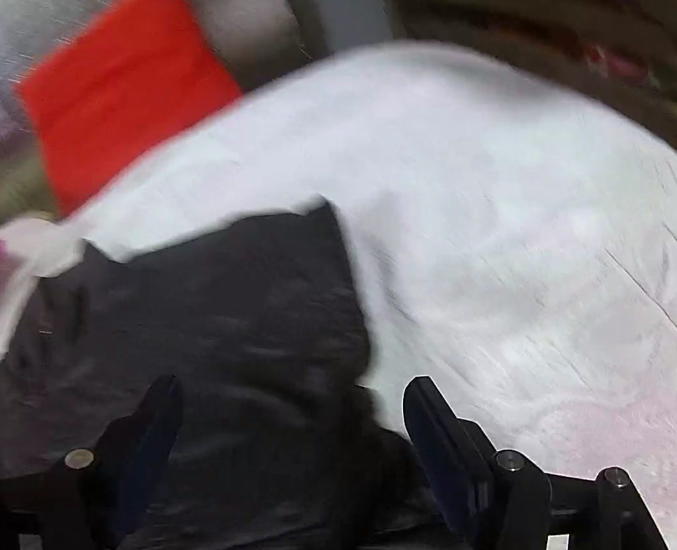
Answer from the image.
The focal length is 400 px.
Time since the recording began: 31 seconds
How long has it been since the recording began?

It has been 31 seconds since the recording began.

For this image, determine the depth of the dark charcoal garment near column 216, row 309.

Along the camera's viewing axis, the dark charcoal garment near column 216, row 309 is 24.9 cm out.

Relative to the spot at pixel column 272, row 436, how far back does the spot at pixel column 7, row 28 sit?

The distance from the camera to the spot at pixel column 7, row 28 exceeds that to the spot at pixel column 272, row 436 by 30.6 cm.

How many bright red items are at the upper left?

One

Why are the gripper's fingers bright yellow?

The gripper's fingers aren't yellow; they are black.

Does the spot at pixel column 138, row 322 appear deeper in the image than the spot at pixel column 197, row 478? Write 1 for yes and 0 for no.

1

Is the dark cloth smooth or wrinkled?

Wrinkled

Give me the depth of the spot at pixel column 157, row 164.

The picture puts the spot at pixel column 157, row 164 at a depth of 47.5 cm.

